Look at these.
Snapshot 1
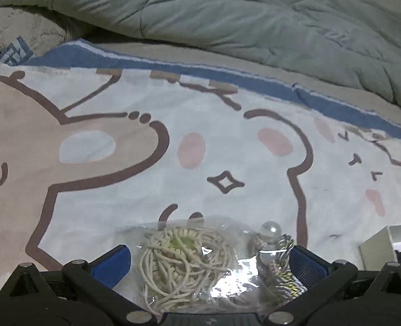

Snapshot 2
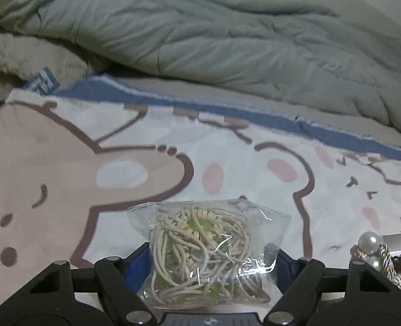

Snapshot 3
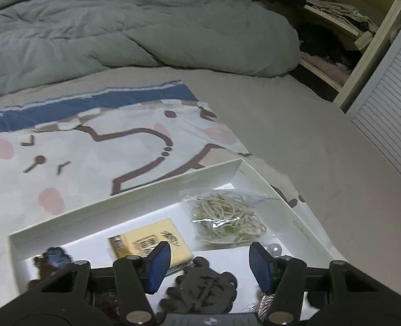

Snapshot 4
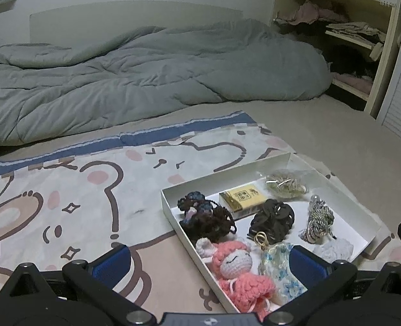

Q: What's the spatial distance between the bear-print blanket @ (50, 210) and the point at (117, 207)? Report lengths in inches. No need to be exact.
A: About 5 inches
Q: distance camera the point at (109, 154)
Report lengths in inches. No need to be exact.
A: About 21 inches
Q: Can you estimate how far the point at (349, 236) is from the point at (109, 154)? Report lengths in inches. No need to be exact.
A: About 21 inches
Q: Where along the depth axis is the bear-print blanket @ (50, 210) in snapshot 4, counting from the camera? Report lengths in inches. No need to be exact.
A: About 15 inches
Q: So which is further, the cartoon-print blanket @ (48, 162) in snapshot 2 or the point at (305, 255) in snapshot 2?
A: The cartoon-print blanket @ (48, 162) in snapshot 2
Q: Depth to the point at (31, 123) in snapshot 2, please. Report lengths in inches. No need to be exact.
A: About 12 inches
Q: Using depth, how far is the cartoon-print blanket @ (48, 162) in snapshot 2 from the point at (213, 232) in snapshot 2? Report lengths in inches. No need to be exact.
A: About 10 inches
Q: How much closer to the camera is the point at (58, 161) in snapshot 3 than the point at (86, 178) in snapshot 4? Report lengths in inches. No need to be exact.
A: 7 inches
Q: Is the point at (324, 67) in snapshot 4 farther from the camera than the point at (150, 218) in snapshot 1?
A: Yep
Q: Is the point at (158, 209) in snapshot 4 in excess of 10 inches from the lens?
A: Yep
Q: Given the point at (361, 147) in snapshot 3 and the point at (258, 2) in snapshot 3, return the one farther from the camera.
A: The point at (258, 2) in snapshot 3
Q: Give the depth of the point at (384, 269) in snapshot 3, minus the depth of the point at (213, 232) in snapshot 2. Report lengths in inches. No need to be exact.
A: 8 inches
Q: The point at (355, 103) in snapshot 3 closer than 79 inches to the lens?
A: Yep
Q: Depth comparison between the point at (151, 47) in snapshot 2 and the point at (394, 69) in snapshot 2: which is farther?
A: The point at (394, 69) in snapshot 2
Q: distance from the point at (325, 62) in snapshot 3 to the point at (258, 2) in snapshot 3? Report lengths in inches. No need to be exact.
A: About 21 inches
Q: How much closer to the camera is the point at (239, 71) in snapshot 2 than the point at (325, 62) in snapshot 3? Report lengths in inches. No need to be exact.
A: 18 inches
